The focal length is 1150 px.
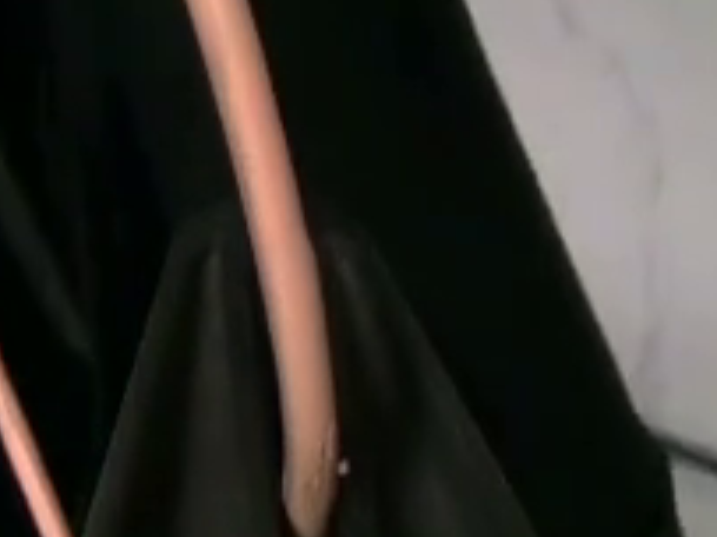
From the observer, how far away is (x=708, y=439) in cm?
118.5

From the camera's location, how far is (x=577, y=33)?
1.516 metres

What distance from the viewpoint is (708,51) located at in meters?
1.469

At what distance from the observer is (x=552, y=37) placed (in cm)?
151.9
